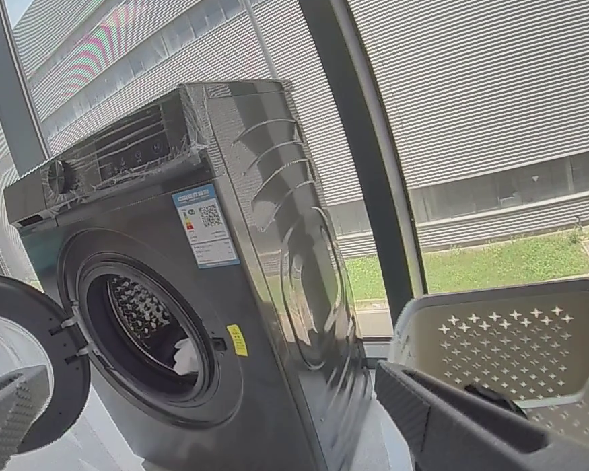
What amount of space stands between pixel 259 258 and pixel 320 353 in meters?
0.261

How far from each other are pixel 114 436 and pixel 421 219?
3.766 ft

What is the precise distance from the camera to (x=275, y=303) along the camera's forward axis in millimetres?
513

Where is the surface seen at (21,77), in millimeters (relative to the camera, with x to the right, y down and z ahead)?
(-1329, -778, 1269)

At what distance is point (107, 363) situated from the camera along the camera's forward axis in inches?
28.44

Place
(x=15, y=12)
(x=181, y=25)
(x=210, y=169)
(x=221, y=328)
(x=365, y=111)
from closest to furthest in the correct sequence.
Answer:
(x=210, y=169)
(x=221, y=328)
(x=365, y=111)
(x=181, y=25)
(x=15, y=12)

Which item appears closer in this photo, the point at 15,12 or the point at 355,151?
the point at 355,151

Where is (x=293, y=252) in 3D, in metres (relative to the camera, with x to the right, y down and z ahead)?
(-0.001, 0.028, 0.587)

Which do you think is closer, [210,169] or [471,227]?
[210,169]

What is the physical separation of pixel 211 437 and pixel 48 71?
156.8 cm

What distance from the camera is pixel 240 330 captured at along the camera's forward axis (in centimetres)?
50.7

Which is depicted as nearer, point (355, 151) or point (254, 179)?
point (254, 179)

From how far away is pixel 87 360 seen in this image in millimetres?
713

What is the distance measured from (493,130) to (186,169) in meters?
0.679

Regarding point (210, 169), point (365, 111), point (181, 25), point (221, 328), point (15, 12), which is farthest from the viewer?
point (15, 12)

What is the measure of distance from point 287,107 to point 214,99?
25.2cm

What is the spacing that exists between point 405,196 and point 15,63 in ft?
6.043

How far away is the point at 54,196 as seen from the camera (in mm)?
538

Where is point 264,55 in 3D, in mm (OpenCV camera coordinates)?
(-64, -461, 827)

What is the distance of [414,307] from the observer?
0.706 m

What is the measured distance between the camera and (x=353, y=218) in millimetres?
884

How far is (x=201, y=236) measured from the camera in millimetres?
460

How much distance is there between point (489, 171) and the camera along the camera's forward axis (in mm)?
773
